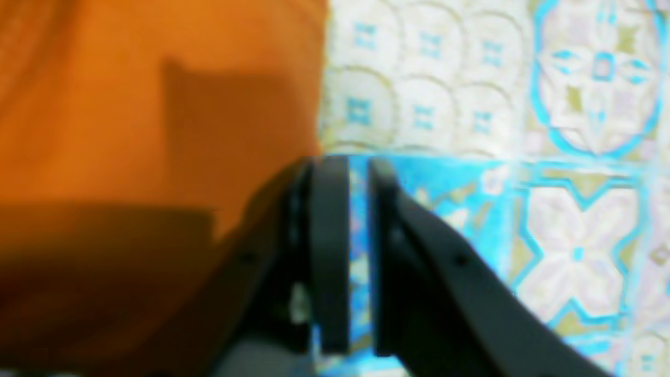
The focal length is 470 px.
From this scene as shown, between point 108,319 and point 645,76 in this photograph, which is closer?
point 108,319

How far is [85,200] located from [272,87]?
0.068 metres

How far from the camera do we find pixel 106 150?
0.479 feet

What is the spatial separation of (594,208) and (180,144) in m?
0.188

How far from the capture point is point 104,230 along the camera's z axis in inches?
5.75

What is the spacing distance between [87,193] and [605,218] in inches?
8.72

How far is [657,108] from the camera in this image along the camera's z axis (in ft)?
0.747

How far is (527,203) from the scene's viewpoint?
20.8cm

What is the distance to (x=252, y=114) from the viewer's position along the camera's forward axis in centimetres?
16.1

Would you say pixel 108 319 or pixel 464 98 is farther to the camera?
pixel 464 98

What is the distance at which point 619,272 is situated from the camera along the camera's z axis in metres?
0.230

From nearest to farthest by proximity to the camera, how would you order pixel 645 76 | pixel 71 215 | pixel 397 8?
pixel 71 215 → pixel 397 8 → pixel 645 76

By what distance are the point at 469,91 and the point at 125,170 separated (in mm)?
134

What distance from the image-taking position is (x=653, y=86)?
0.226m

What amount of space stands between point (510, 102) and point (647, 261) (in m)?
0.120

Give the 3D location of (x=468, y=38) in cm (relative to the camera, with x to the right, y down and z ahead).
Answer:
(5.4, -6.0, 19.1)

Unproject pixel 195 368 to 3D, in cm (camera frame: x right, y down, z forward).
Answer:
(-1.8, 2.3, 6.0)

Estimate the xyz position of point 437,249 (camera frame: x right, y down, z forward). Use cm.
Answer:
(1.9, 1.1, 8.4)

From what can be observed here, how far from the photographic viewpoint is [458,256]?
3.26 inches

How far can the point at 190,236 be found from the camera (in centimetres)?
15.6

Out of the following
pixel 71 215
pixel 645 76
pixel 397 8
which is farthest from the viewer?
pixel 645 76

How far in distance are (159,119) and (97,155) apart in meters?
0.021

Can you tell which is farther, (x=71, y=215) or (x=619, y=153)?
(x=619, y=153)
